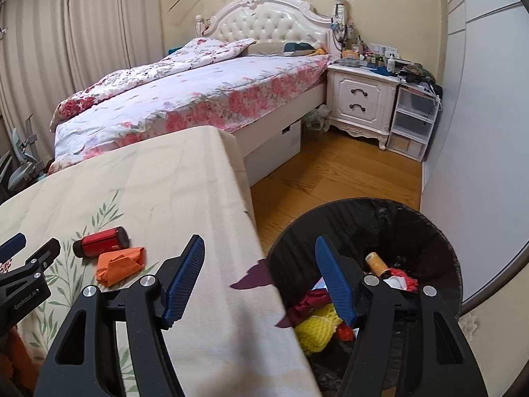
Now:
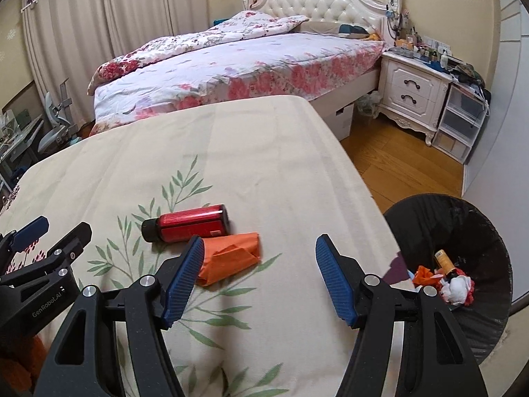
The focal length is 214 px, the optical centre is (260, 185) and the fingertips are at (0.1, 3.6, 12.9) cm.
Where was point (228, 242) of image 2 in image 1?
[120, 253]
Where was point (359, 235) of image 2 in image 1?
[223, 246]
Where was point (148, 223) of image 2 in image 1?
[76, 243]
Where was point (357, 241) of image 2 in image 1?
[219, 251]
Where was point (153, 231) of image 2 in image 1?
[79, 249]
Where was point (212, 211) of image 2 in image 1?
[112, 231]
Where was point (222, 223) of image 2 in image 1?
[118, 239]
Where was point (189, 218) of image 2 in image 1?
[98, 237]
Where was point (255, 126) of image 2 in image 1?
[164, 160]
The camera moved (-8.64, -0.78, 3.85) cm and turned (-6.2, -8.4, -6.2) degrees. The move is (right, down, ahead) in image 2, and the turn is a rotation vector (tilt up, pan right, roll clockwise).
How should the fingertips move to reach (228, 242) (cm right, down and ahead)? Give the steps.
Match in image 1: (120, 253)
Lens distortion: too large to triangulate
Estimated depth: about 14.2 cm
Right of the camera = (x - centre x) * depth / focal length = (228 - 260) * 14.2 / 214 = -2.1 cm
Down from the camera = (y - centre y) * depth / focal length = (242 - 185) * 14.2 / 214 = 3.8 cm
Offset = (right, down, depth) - fingertips = (-2.1, 3.8, 14.2) - (0.1, 3.6, 12.9) = (-2.2, 0.2, 1.3) cm
Between the fingers? maybe
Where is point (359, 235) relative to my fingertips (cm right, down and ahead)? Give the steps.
Match in image 1: (223, 246)
Lens distortion: too large to triangulate
Estimated depth: about 14.8 cm
Right of the camera: about 7.6 cm
Down from the camera: about 3.9 cm
Offset = (right, down, depth) - fingertips = (7.6, 3.9, 14.8) - (0.1, 3.6, 12.9) = (7.5, 0.3, 1.9) cm
Between the fingers? no
